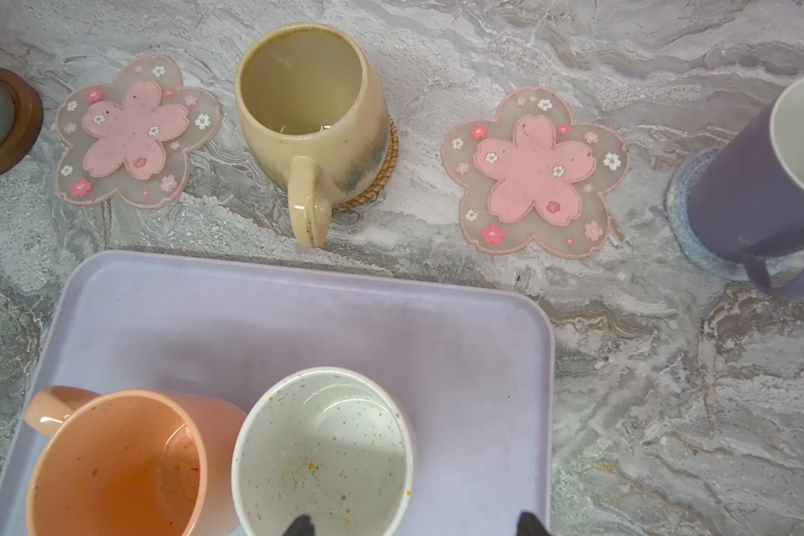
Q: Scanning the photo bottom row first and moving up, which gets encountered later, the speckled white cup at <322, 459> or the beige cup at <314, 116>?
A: the beige cup
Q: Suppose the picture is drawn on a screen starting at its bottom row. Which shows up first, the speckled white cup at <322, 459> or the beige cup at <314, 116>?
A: the speckled white cup
